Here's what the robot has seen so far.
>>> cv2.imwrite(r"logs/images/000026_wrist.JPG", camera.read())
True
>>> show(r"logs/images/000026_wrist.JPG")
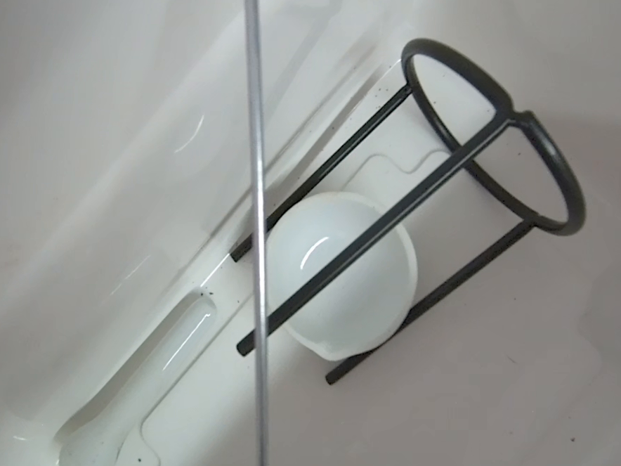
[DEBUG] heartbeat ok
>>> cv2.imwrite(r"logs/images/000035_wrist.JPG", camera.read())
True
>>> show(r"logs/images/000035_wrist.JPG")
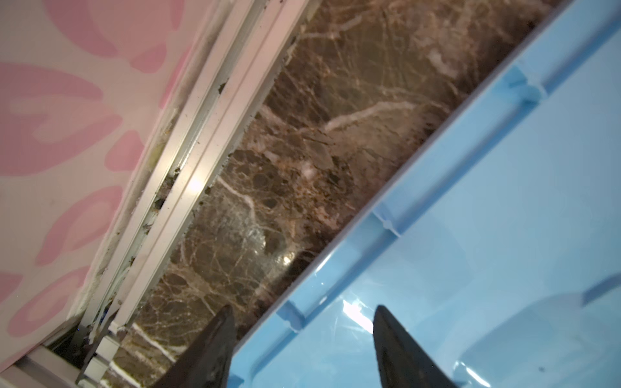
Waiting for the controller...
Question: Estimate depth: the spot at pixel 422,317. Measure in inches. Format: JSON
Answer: {"answer_in": 4.6}

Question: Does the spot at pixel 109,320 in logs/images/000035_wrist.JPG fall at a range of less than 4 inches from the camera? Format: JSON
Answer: {"answer": false}

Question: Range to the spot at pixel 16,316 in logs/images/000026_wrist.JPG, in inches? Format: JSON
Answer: {"answer_in": 4.7}

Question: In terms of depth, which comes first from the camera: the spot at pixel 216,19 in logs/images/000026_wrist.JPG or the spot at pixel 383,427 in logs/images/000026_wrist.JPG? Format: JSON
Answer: {"answer": "spot at pixel 216,19 in logs/images/000026_wrist.JPG"}

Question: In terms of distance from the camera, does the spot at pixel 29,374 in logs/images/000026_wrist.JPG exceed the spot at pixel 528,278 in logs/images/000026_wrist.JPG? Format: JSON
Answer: {"answer": false}

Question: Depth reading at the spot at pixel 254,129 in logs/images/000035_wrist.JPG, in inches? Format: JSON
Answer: {"answer_in": 4.2}

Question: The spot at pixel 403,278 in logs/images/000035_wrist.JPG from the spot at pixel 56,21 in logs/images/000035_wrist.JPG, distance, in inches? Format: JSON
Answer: {"answer_in": 7.1}

